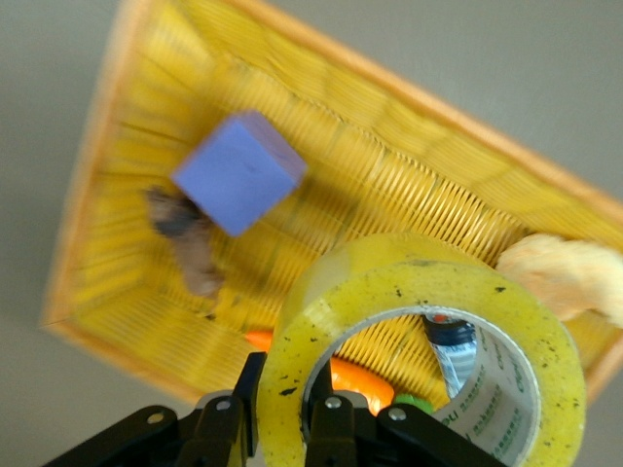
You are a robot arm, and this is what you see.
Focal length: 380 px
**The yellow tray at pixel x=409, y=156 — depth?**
Roughly 28.8 cm from the viewpoint.

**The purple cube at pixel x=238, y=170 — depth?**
Roughly 24.5 cm from the viewpoint.

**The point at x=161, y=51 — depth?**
Roughly 24.4 cm from the viewpoint.

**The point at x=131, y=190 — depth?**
Roughly 28.6 cm from the viewpoint.

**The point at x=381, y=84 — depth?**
Roughly 22.0 cm from the viewpoint.

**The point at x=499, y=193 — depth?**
Roughly 27.0 cm from the viewpoint.

